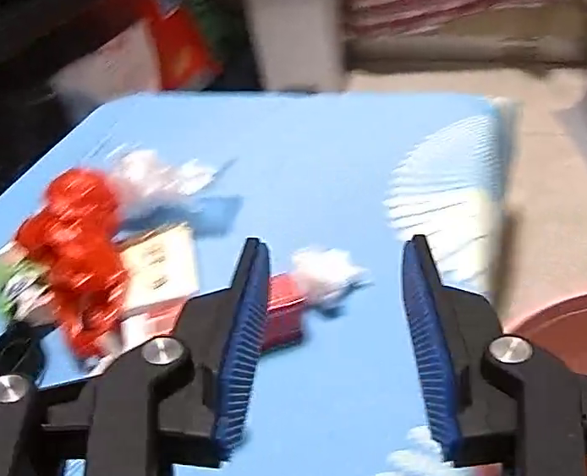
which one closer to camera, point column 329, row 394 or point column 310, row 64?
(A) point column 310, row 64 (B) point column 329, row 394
B
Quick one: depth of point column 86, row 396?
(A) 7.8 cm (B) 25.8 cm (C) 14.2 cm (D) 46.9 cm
A
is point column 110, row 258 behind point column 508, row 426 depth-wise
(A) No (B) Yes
B
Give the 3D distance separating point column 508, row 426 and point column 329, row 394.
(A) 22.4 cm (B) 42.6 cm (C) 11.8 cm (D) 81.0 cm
A
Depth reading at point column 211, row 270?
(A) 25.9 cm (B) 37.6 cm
B
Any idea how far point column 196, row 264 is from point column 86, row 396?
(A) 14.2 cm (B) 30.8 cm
B
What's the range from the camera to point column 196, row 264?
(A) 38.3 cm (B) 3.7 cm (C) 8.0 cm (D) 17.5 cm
A
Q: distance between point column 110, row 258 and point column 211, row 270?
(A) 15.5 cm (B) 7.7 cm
B
